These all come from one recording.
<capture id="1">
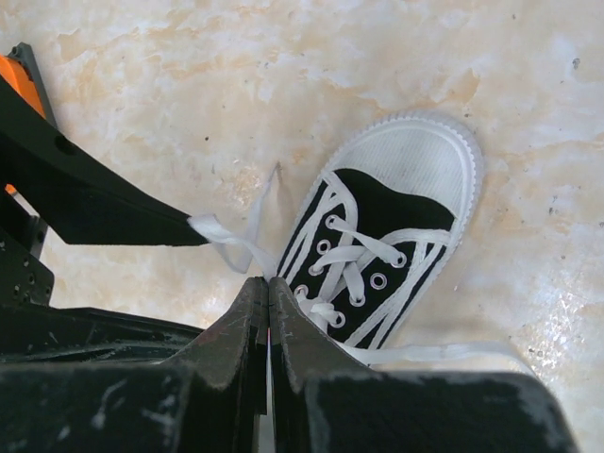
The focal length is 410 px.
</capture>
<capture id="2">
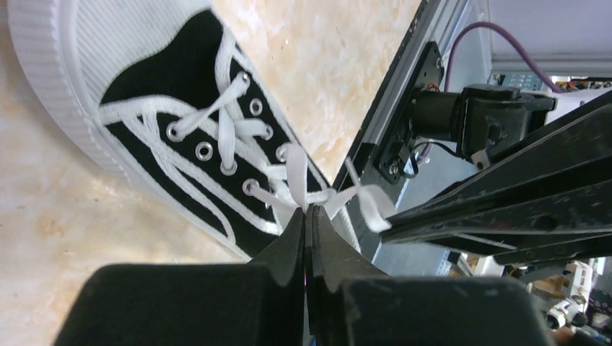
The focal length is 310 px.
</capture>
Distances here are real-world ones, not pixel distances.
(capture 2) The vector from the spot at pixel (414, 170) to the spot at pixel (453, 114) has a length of ten centimetres.
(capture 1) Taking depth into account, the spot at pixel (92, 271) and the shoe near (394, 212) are twenty-eight centimetres apart.
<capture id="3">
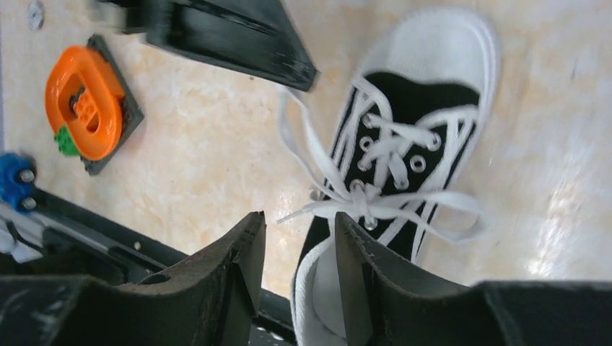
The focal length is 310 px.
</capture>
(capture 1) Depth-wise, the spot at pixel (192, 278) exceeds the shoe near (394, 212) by ten centimetres.
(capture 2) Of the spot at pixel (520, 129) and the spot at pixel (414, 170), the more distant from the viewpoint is the spot at pixel (414, 170).
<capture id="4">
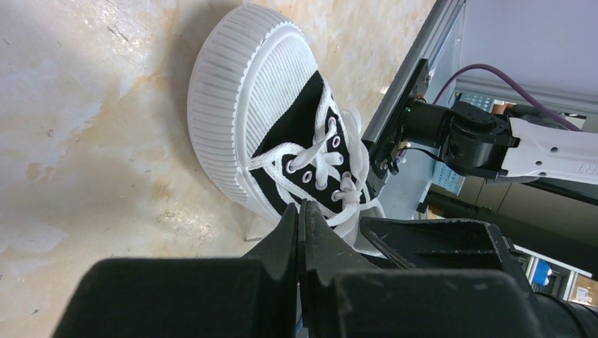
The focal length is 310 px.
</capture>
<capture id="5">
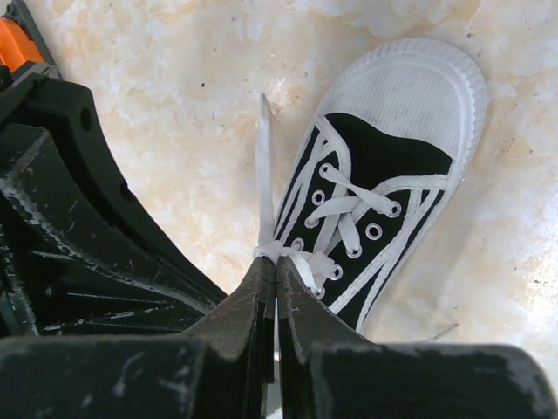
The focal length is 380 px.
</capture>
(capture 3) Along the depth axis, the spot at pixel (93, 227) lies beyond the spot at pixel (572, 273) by twenty-four centimetres.
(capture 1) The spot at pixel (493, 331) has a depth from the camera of twenty-five centimetres.
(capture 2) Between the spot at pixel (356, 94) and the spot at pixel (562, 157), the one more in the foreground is the spot at pixel (562, 157).
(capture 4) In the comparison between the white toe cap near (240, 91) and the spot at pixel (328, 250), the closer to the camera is the spot at pixel (328, 250).
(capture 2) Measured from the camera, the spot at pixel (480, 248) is twenty centimetres away.
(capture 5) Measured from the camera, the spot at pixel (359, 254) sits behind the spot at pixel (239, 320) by twelve centimetres.
